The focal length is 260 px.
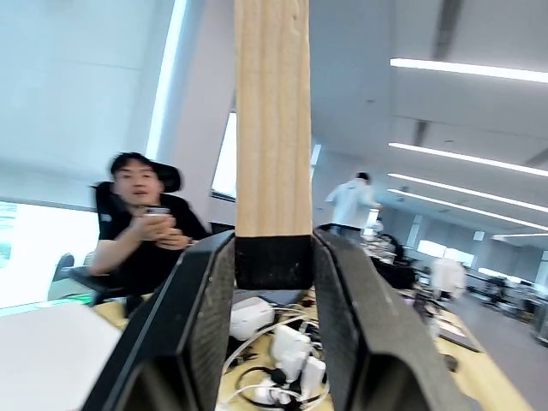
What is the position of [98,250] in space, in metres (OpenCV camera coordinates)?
(-0.620, 0.104, 0.926)

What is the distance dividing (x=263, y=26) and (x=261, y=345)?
0.732m

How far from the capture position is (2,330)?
484 mm

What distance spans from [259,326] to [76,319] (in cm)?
42.2

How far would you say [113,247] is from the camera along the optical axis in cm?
90.6

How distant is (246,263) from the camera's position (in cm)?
10.0

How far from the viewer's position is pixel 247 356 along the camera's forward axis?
2.111ft

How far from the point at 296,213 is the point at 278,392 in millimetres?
537

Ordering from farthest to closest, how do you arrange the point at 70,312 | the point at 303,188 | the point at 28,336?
the point at 70,312 → the point at 28,336 → the point at 303,188

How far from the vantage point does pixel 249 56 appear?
101mm

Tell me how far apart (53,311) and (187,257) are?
0.732 meters

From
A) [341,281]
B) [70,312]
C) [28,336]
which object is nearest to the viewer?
[341,281]

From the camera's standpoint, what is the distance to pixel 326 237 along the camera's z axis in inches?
3.57

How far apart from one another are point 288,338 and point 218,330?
604 mm

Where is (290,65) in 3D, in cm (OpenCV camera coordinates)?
(0.7, -6.1, 10.2)

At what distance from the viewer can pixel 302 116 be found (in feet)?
0.334

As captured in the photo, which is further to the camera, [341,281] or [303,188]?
[303,188]

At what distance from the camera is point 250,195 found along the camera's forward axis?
0.329ft

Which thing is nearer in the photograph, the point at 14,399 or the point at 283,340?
the point at 14,399

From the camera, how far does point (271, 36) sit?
0.102 metres

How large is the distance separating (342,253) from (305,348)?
589mm

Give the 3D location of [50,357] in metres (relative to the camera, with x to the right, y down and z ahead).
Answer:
(-0.403, 0.247, 0.466)

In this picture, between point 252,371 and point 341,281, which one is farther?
point 252,371
